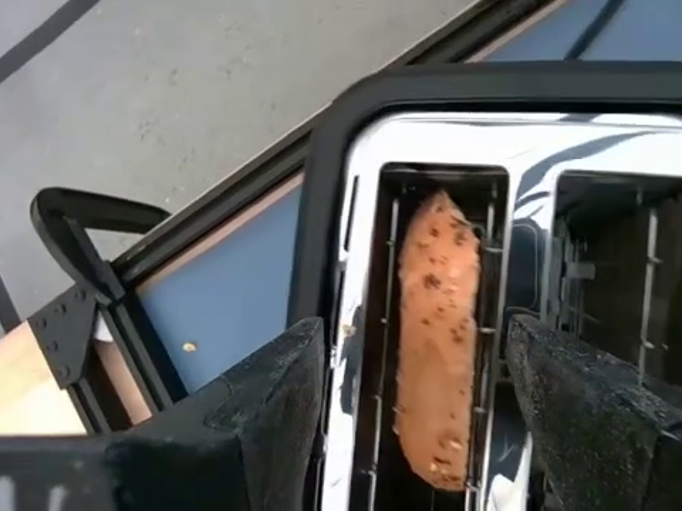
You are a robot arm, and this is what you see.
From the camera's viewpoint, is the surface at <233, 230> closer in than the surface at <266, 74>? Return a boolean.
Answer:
true
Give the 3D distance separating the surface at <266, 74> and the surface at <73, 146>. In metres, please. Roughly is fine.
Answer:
roughly 0.6 m
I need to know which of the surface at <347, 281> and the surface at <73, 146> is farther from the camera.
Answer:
The surface at <73, 146> is deeper.
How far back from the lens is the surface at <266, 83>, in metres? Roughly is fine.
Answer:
That's 1.2 m.
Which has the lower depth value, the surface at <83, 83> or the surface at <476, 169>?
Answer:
Going with the surface at <476, 169>.
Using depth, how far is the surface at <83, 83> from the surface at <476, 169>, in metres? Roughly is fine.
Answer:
Approximately 1.6 m.
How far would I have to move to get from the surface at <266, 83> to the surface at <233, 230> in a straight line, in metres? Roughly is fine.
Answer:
About 1.0 m apart.
